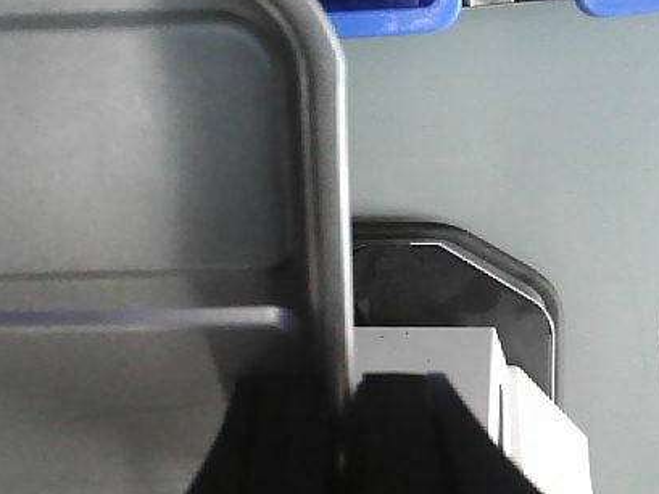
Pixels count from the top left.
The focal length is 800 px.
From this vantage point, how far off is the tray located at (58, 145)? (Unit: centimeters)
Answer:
11.3
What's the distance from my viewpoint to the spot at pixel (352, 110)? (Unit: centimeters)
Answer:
118.7
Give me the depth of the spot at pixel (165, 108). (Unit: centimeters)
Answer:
11.4
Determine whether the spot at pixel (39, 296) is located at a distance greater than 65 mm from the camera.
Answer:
yes
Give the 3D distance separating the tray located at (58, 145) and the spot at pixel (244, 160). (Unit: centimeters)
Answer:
2.6
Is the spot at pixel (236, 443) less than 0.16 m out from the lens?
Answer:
yes
